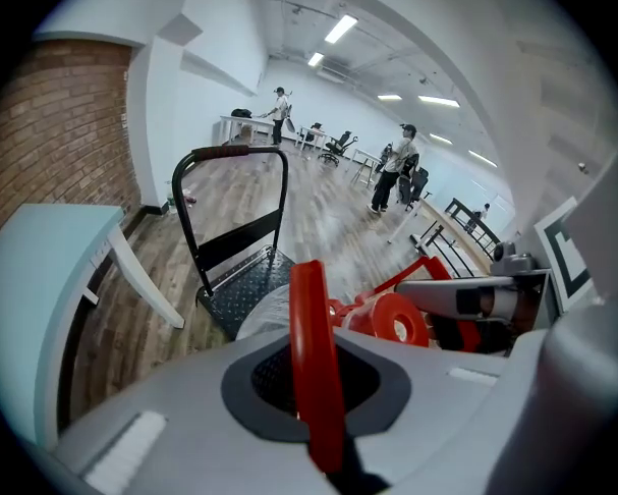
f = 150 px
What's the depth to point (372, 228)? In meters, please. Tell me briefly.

2.14 m.

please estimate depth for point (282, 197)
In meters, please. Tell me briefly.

Somewhere near 0.74 m.

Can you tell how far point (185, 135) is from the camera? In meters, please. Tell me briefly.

1.31 m.

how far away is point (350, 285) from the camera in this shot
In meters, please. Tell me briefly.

1.25 m from the camera.

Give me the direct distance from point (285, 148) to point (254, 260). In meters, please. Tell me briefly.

About 4.40 m apart.

